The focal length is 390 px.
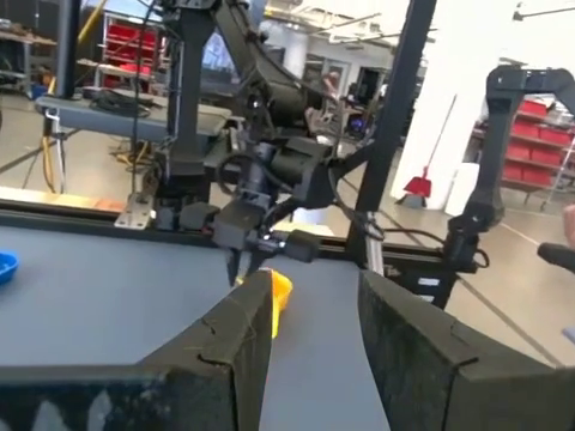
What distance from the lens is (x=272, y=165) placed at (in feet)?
1.511

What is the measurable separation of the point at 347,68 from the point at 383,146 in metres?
4.166

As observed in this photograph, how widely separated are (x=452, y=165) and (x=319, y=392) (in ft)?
13.951

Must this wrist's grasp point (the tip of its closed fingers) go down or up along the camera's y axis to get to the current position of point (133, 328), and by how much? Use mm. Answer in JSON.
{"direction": "down", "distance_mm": 112}

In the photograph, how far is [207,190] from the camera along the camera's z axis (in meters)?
0.682

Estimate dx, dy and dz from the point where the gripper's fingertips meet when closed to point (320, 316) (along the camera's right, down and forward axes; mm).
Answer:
(39, 127, 454)

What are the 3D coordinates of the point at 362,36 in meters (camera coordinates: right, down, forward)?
(0.856, -2.053, 4.468)

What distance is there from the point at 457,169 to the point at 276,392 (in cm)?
430.7

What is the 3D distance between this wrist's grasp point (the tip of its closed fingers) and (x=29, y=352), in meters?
0.399

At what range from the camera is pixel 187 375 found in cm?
3.9

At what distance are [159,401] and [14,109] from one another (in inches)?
238.88

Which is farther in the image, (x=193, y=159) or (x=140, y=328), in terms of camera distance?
(x=193, y=159)

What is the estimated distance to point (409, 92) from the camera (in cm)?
69.1

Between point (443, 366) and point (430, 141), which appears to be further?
point (430, 141)

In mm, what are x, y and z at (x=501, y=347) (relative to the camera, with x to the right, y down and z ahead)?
(36, 22, 65)

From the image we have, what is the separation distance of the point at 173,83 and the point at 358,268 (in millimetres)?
468

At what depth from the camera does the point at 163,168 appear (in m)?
0.628

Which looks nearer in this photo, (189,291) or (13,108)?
(189,291)

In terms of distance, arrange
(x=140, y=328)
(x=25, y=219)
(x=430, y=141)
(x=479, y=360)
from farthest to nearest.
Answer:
1. (x=430, y=141)
2. (x=25, y=219)
3. (x=140, y=328)
4. (x=479, y=360)

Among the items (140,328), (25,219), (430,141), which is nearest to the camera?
(140,328)

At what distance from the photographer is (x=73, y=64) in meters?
1.006

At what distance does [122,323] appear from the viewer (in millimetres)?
453

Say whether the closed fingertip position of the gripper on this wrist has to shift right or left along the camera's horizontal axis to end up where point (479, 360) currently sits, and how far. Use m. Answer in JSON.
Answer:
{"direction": "right", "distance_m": 0.021}

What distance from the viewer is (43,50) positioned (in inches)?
186.17

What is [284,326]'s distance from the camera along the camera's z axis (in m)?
0.522

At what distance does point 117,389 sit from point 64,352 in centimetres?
43.5

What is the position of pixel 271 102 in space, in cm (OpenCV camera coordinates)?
(-1.9, -13.2, 45.3)
